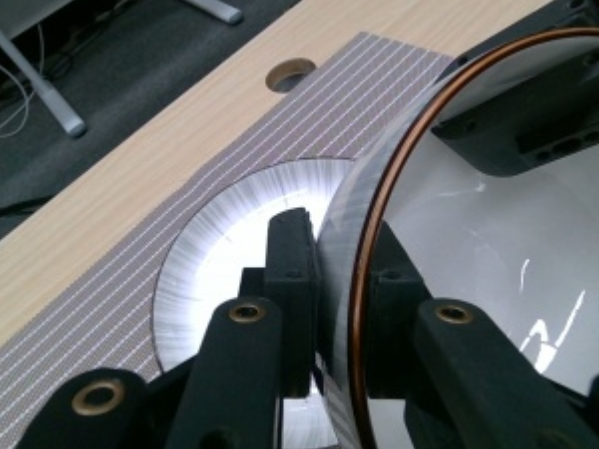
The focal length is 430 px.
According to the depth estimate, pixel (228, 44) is sixty-six inches from the camera.
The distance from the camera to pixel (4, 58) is sixty-five inches.
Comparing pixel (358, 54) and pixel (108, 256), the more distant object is pixel (358, 54).
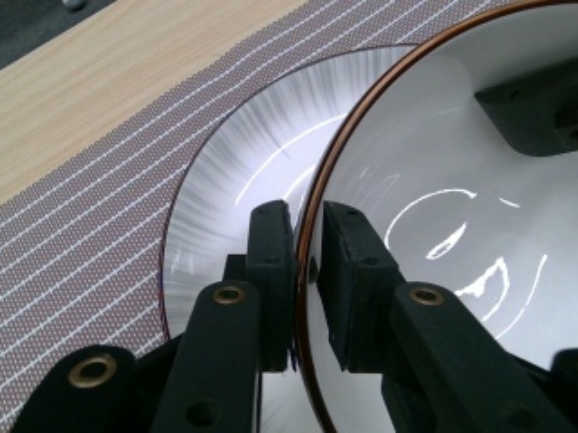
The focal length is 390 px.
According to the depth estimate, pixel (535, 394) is two inches from the camera.
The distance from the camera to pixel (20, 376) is six inches.
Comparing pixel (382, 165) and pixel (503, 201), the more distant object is pixel (503, 201).
